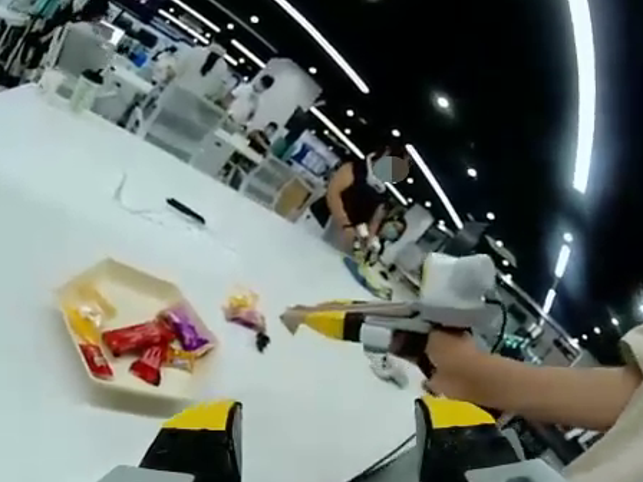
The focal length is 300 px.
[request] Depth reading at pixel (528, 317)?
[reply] Roughly 4.49 m.
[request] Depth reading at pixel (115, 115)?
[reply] Roughly 2.00 m.
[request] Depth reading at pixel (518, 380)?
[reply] Roughly 0.23 m.
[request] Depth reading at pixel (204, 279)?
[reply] Roughly 0.54 m.
